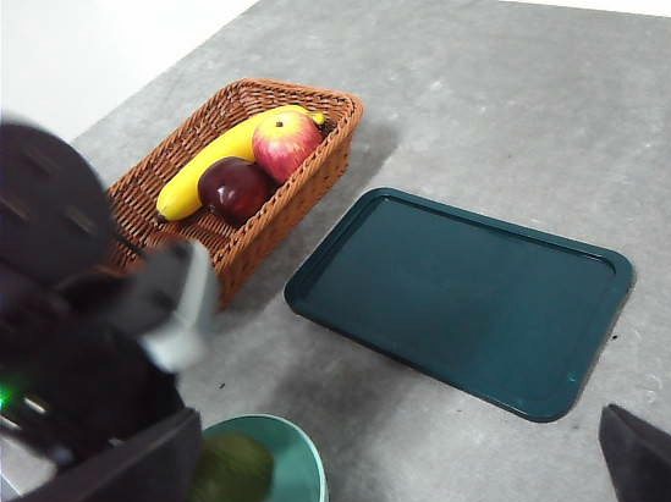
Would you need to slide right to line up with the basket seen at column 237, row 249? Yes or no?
no
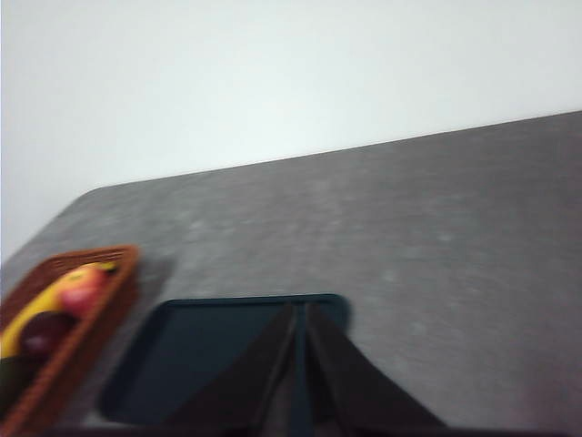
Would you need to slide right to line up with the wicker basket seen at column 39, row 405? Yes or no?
no
